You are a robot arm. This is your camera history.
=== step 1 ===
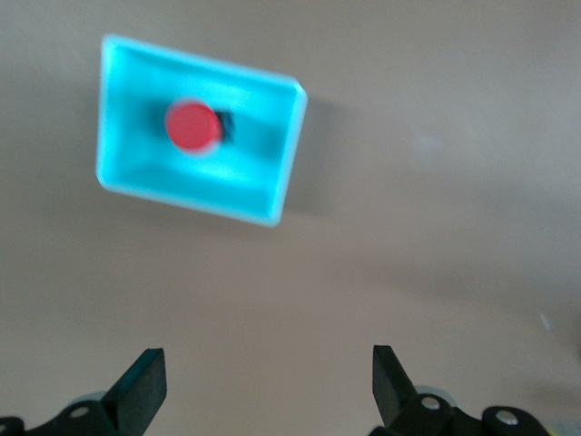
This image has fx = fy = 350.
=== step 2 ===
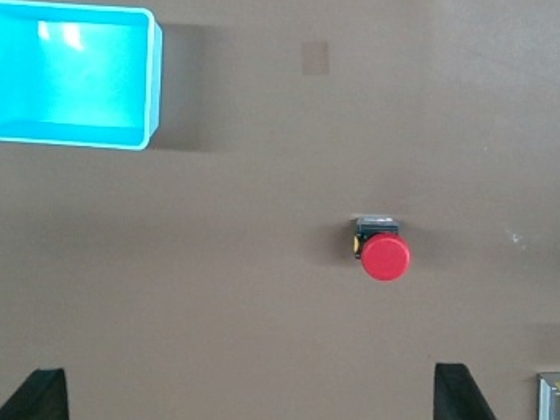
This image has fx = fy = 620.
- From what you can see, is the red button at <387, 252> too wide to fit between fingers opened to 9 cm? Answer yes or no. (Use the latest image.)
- no
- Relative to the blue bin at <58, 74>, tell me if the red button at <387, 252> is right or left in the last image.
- right
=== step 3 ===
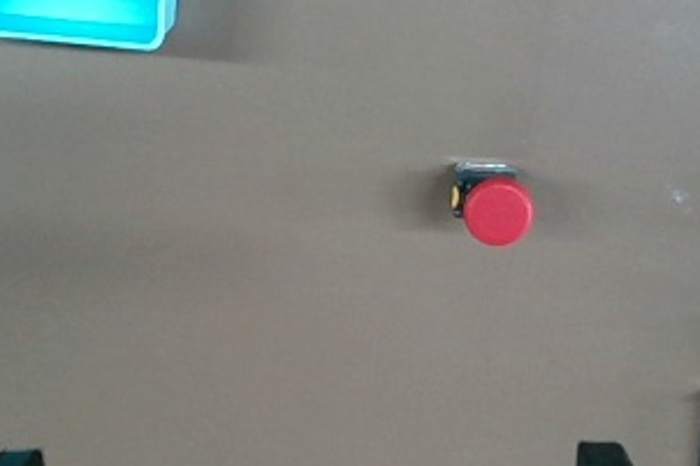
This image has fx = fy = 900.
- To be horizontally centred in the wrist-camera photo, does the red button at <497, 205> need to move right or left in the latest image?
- left
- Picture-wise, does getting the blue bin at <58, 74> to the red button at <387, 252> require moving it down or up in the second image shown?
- down
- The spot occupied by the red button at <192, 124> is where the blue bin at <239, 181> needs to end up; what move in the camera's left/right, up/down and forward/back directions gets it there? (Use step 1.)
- left: 2.0 cm, then up: 3.0 cm, then back: 9.2 cm
